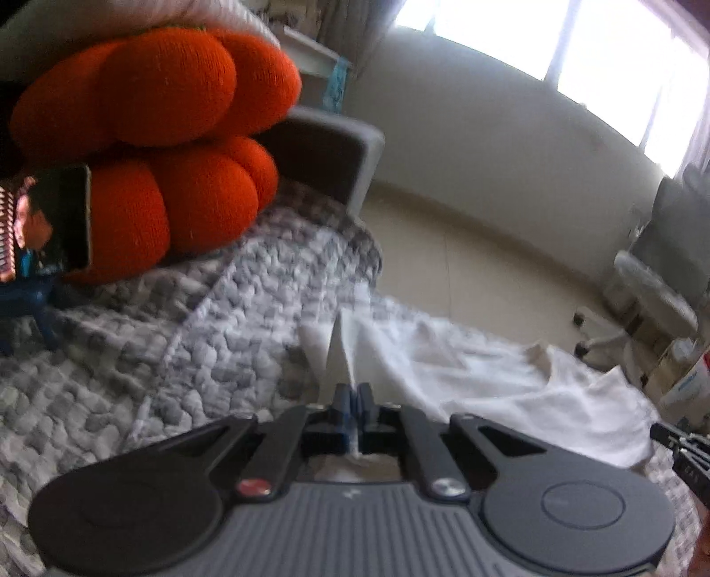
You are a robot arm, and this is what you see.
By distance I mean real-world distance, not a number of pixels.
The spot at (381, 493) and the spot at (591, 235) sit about 233.5 cm from each other.
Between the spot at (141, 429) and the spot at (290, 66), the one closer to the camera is the spot at (141, 429).
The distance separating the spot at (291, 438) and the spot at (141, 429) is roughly 13.8 cm.
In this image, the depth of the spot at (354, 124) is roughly 46.9 cm.
